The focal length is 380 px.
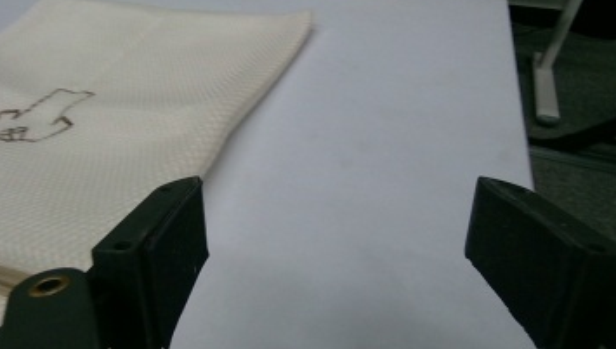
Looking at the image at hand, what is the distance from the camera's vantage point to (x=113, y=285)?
6.8cm

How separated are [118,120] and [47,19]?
209 millimetres

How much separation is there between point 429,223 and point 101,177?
188 mm

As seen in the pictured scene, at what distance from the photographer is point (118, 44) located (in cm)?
34.5

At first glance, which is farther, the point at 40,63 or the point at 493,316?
the point at 40,63

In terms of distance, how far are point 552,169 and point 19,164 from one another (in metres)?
1.084

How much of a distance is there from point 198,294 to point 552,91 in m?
1.247

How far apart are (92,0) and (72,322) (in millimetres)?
443

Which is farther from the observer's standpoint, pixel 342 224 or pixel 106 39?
pixel 106 39

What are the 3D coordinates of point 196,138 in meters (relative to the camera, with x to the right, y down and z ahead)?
(-0.072, -0.023, 0.243)

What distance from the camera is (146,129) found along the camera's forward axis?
254 millimetres

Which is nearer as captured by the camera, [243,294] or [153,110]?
[243,294]

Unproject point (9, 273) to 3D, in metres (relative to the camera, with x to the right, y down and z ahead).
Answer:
(-0.146, 0.048, 0.180)

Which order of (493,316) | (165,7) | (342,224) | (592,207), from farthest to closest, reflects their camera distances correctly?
(592,207)
(165,7)
(342,224)
(493,316)

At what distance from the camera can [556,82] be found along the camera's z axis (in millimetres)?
1205

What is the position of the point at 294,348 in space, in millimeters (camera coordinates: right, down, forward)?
(-6, 69, 147)

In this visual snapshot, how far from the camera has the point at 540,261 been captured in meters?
0.075

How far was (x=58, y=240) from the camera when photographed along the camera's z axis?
0.190m

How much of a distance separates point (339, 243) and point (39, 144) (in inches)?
8.31

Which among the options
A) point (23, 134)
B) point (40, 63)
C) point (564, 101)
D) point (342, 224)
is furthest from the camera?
point (564, 101)

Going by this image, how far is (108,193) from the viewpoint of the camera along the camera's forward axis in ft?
0.696

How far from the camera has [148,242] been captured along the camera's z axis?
7.1 cm

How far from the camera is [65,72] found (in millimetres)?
313
